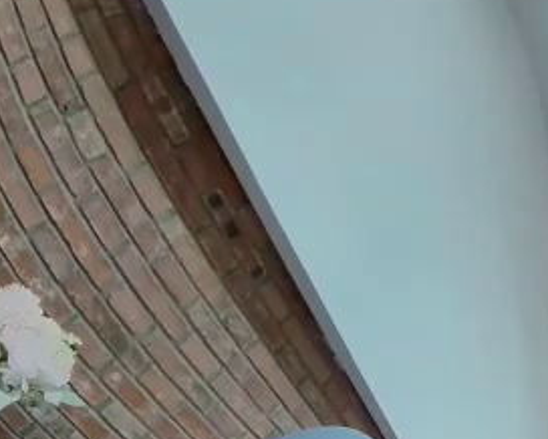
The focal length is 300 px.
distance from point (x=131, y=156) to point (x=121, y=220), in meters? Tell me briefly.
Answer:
Best guess: 0.156 m.
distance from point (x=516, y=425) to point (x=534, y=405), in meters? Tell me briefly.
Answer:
Best guess: 0.311 m.
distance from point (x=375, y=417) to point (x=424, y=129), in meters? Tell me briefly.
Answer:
Best guess: 0.991 m.
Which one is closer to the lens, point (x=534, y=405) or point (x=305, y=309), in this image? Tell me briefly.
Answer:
Point (x=305, y=309).
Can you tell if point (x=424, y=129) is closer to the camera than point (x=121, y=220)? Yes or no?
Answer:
no
